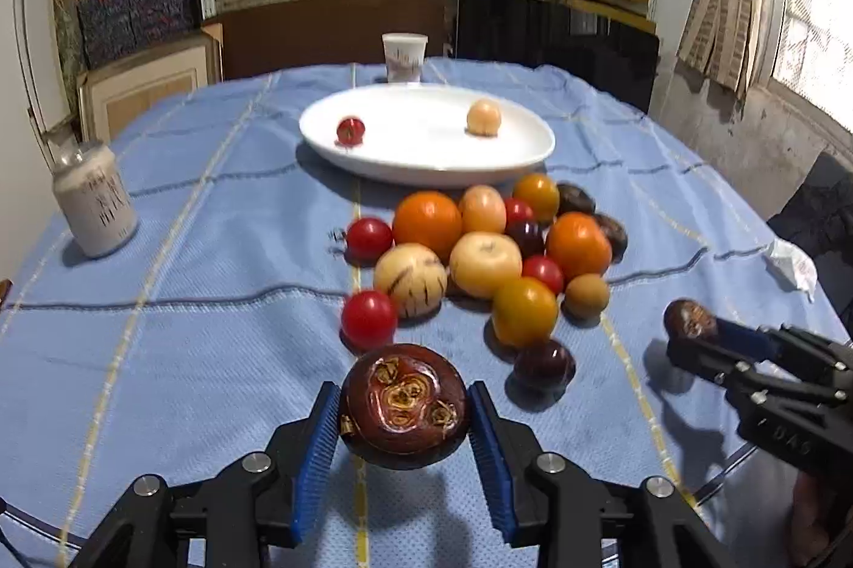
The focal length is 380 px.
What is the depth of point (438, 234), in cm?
22.2
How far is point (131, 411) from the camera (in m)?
0.161
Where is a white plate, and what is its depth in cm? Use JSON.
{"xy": [415, 139], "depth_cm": 37.1}
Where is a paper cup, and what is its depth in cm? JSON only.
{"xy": [402, 49], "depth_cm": 48.3}
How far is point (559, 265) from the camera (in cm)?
22.1
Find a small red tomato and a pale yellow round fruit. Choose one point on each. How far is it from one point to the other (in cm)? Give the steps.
Small red tomato: pixel (368, 318), depth ≈ 18.2 cm
Pale yellow round fruit: pixel (484, 260), depth ≈ 20.7 cm
Gap across the image ≈ 7.0 cm
Depth gap = 20.7 − 18.2 = 2.5 cm
Straight-line distance = √(gap across the image² + depth gap²) = √(7.0² + 2.5²) = 7.4 cm
